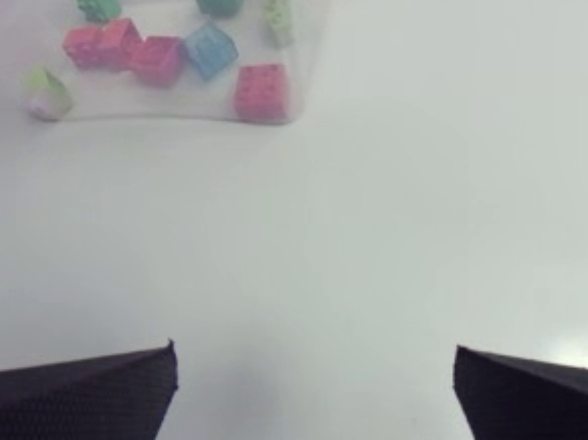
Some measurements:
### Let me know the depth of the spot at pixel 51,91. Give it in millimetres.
The spot at pixel 51,91 sits about 298 millimetres away.

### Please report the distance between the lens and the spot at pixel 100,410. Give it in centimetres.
Estimated at 6.9 centimetres.

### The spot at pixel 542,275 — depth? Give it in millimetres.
It's 234 millimetres away.

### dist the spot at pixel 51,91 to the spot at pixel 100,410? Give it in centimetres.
Best guess: 30.0 centimetres.

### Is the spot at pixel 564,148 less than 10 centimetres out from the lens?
No.

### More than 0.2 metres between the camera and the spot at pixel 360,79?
Yes.

